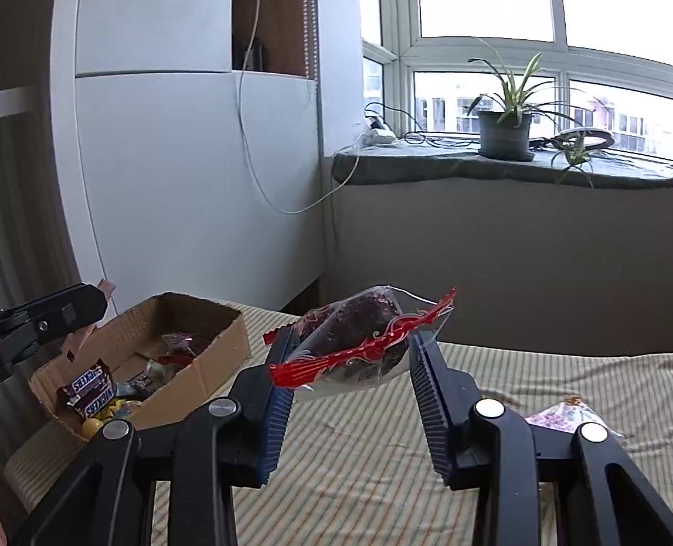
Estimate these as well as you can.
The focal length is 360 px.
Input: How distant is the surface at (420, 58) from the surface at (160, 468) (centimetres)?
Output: 163 centimetres.
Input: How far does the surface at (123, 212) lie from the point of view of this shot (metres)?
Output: 0.43 metres.
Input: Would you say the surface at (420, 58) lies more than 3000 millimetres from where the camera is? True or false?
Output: False.
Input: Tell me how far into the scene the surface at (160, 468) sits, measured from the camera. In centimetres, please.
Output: 7 centimetres.
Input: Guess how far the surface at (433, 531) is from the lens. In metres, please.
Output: 0.22 metres.
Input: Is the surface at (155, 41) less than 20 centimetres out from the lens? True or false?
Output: False.
